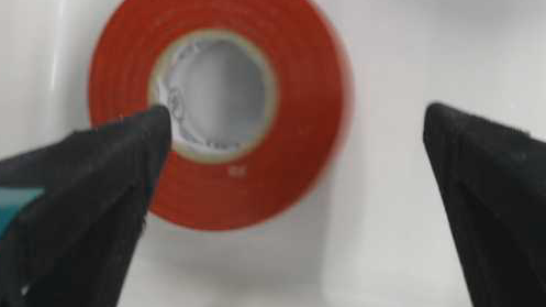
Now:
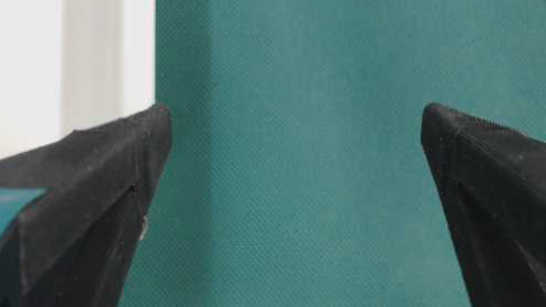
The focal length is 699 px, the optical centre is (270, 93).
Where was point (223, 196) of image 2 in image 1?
out of view
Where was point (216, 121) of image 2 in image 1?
out of view
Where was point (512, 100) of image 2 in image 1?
out of view
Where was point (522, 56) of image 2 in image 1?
out of view
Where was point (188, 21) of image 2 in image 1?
out of view
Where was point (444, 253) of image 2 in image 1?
out of view
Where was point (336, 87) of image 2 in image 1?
out of view
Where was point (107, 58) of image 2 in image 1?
out of view
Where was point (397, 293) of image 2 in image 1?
out of view
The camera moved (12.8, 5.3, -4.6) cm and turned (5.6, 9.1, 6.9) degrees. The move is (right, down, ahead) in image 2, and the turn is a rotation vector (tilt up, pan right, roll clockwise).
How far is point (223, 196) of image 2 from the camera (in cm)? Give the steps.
In image 1: out of view, so can't triangulate
Estimated depth: about 23.9 cm
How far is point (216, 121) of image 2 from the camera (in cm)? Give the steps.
In image 1: out of view, so can't triangulate
Estimated depth: about 24.2 cm
